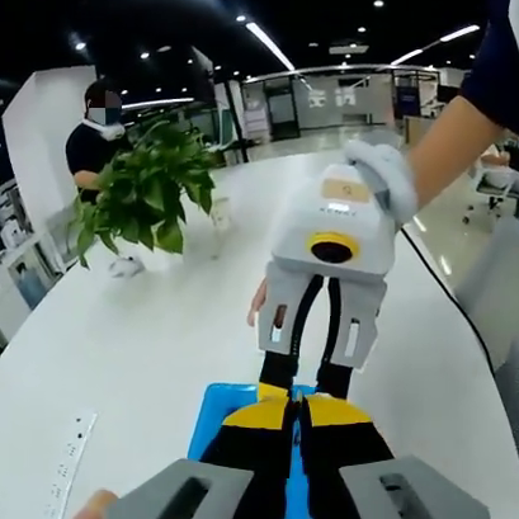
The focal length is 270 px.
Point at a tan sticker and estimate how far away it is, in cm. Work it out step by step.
Pixel: (335, 189)
Edges: (322, 187), (370, 194)
Apparent size = √((370 - 322)² + (194 - 187)²) = 49 px
True size ≈ 2.6 cm
Depth = focal length · true size / apparent size = 270 · 2.6 / 49 = 14.3 cm
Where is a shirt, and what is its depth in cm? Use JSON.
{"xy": [90, 151], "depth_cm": 97.0}
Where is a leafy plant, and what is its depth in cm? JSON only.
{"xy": [144, 183], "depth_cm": 43.3}
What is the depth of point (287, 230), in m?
0.142
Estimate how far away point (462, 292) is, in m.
0.391
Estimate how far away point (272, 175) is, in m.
1.207
